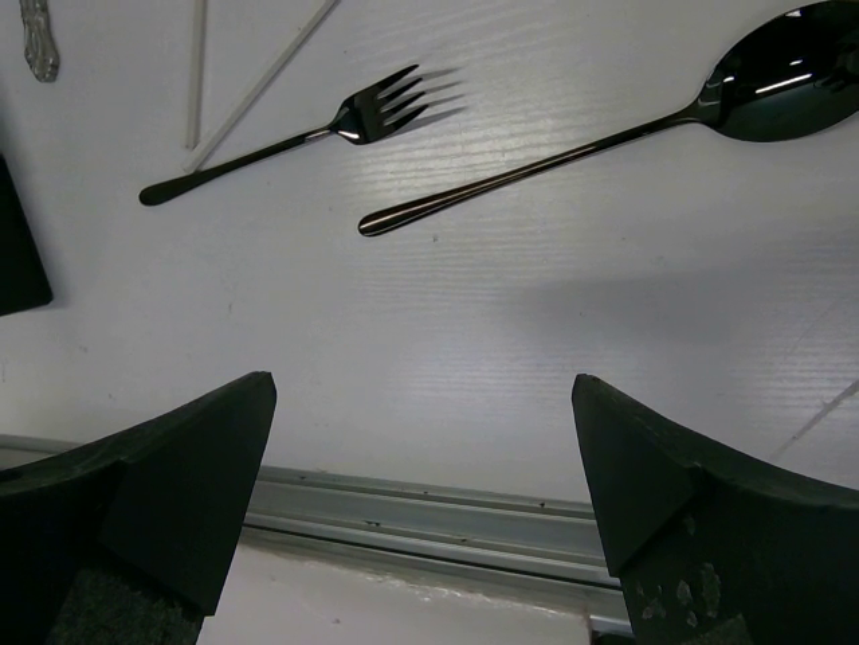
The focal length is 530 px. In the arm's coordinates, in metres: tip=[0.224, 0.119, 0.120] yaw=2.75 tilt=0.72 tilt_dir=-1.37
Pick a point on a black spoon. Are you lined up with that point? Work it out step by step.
Black spoon: at (772, 83)
Where the gripper would land, going straight down: (531, 300)
Gap right in the image ≈ 0.081 m
Gap up in the image ≈ 0.085 m
Image right, in the arm's axes = (cos(yaw), sin(yaw)) = (cos(2.75), sin(2.75)) = (-0.924, 0.382)
Image up, in the arm's axes = (-sin(yaw), cos(yaw)) = (-0.382, -0.924)
Move = gap right × image right + gap up × image up = 0.081 × (-0.924, 0.382) + 0.085 × (-0.382, -0.924) = (-0.107, -0.048) m
Goal = tip + move = (0.224, 0.119) + (-0.107, -0.048) = (0.117, 0.071) m
Length of the move = √((-0.107)² + (-0.048)²) = 0.117 m
Lined up (within 0.02 m)? 0.117 ≥ 0.02, so no
